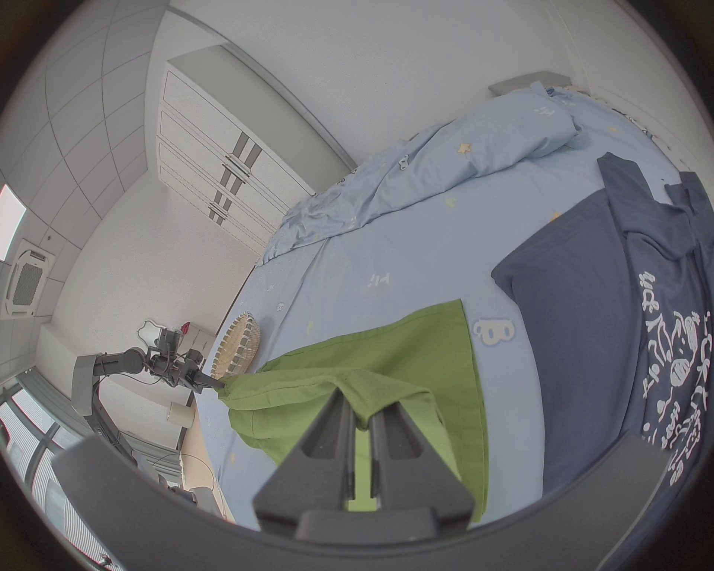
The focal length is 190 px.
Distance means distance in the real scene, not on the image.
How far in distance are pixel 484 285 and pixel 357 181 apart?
602 millimetres

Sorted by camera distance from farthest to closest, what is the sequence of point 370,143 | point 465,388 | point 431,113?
point 370,143 > point 431,113 > point 465,388

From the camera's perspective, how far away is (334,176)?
1.38 metres

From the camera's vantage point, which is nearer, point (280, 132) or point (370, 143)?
point (280, 132)

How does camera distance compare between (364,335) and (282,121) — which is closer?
(364,335)

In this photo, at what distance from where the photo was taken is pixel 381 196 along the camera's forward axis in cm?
50.7

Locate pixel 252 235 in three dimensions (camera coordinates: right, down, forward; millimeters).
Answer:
(-1202, -585, 2027)

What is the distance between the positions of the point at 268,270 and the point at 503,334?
42.87 inches

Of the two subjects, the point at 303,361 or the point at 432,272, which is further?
the point at 303,361

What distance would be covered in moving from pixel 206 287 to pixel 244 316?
259.9 cm

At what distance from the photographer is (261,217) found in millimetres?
1666

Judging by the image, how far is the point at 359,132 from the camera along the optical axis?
1220mm

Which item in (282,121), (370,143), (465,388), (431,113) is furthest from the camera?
(370,143)

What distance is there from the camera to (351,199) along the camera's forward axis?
59.9cm

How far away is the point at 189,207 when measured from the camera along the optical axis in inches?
74.77

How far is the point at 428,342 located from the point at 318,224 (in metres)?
0.62

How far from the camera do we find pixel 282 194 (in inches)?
52.63

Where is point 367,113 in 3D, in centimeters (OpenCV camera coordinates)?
(8.2, -121.4, 107.6)

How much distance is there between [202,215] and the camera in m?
2.02

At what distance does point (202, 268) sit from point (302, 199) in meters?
2.17

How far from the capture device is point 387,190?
0.50 meters

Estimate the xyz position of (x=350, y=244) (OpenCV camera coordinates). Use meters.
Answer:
(-0.017, -0.120, 0.549)

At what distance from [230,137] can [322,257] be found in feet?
3.98
